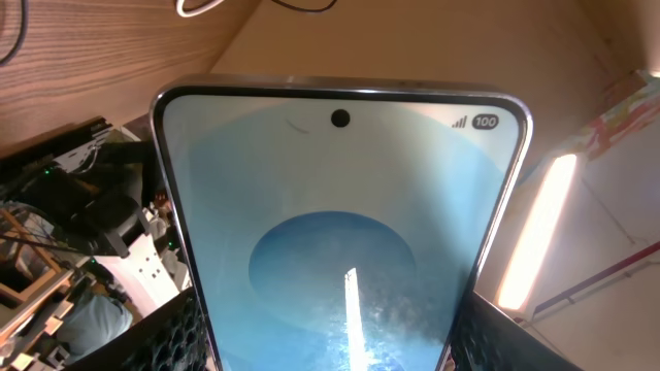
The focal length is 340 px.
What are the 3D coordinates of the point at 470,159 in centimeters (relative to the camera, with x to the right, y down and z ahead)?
(2.8, -0.5, 6.6)

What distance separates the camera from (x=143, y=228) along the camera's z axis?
0.48m

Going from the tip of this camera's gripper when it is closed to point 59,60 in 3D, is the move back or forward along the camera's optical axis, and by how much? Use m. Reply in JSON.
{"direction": "forward", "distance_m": 0.253}

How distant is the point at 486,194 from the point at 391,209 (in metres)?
0.02

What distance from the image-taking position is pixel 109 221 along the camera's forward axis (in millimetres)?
430

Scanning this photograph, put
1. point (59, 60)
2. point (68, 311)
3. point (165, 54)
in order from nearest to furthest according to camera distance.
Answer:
1. point (59, 60)
2. point (165, 54)
3. point (68, 311)

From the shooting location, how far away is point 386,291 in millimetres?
85

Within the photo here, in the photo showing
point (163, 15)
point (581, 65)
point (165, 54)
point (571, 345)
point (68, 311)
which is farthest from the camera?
point (571, 345)

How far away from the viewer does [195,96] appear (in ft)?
0.20

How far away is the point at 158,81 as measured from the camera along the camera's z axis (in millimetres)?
628

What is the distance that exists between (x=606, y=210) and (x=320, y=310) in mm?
2691

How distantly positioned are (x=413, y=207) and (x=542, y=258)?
1.76 m

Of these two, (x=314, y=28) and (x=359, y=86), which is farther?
(x=314, y=28)

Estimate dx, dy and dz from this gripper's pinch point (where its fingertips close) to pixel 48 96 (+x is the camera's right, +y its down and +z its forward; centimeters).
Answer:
(-32.5, -13.8, 28.7)

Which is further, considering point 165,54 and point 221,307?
point 165,54

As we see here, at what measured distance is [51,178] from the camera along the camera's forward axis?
1.410 ft

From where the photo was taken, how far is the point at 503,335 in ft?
0.22

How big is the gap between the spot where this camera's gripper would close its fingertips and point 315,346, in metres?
0.01

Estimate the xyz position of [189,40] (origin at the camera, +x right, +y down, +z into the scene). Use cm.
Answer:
(-25.6, -26.4, 60.1)

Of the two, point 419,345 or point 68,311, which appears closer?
point 419,345

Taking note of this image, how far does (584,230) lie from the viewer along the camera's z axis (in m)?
2.20

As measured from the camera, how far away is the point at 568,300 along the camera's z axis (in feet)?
7.16

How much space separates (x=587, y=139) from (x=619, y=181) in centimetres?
34.5

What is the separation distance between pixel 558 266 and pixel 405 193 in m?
2.73

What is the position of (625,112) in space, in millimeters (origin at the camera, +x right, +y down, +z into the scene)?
(1915, -481, 2149)

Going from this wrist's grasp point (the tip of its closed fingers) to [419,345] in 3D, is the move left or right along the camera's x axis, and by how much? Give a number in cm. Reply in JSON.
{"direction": "right", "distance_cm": 2.6}

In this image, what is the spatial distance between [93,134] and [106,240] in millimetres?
198
